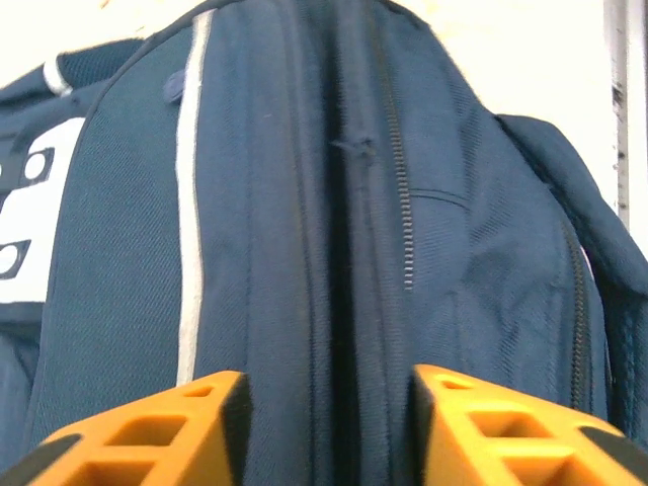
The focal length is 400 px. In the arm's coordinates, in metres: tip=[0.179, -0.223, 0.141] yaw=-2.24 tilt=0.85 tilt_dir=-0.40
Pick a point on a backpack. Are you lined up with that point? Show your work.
Backpack: pixel (300, 210)
Spot straight below the gripper: (328, 390)
Offset right in the image ≈ -0.004 m
Offset up in the image ≈ 0.042 m
Image right, in the arm's axes = (cos(yaw), sin(yaw)) = (cos(-2.24), sin(-2.24)) = (-0.620, -0.784)
Image up, in the arm's axes = (-sin(yaw), cos(yaw)) = (0.784, -0.620)
Move = offset right × image right + offset up × image up = -0.004 × (-0.620, -0.784) + 0.042 × (0.784, -0.620) = (0.035, -0.023) m
New position = tip + move = (0.179, -0.223) + (0.035, -0.023) = (0.214, -0.246) m
Length of the move = √(0.035² + (-0.023)²) = 0.042 m
Lined up (within 0.02 m)? 0.042 ≥ 0.02, so no
